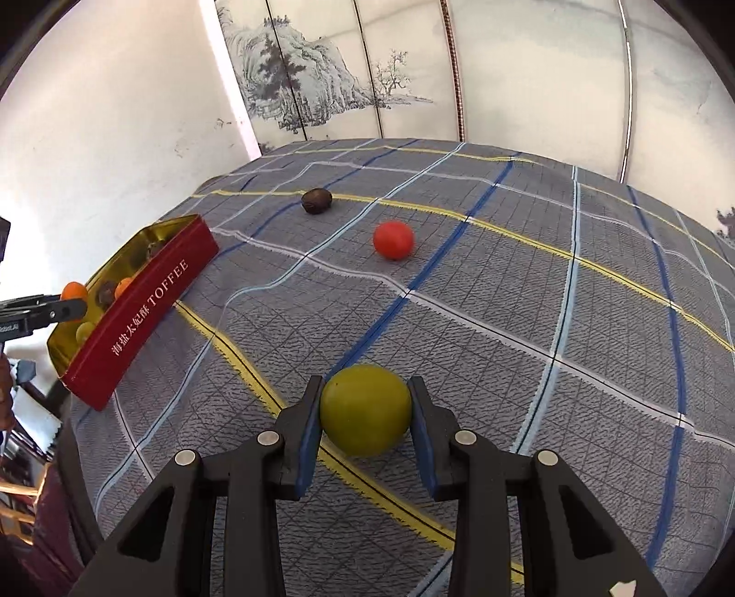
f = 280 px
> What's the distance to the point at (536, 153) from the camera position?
Looks like 0.595m.
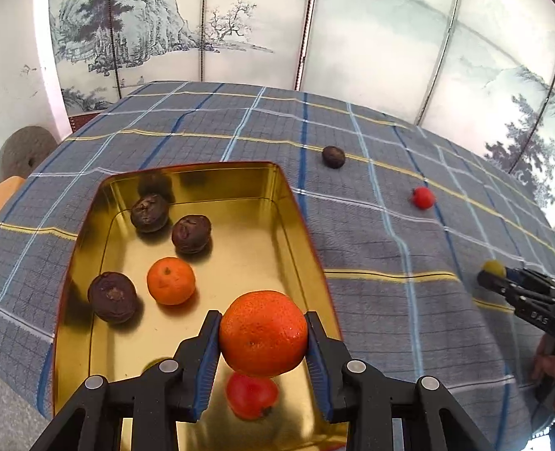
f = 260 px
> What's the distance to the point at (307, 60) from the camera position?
Looks like 0.806m.
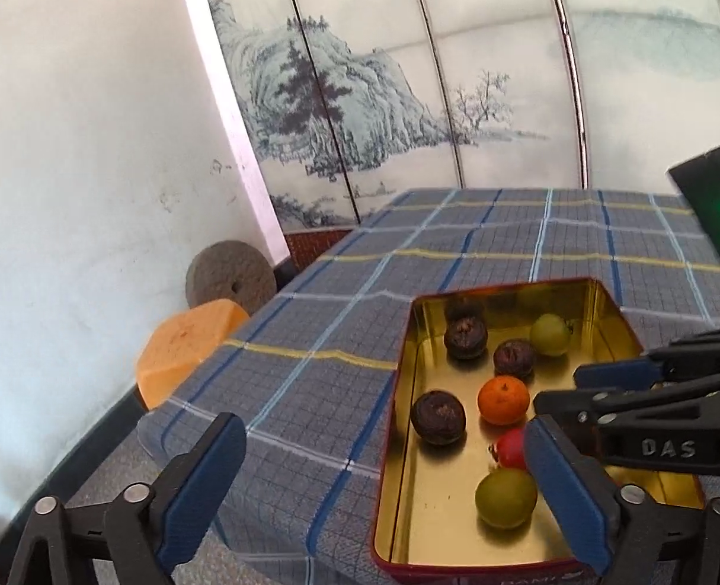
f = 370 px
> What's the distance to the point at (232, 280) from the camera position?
Looks like 1.684m.
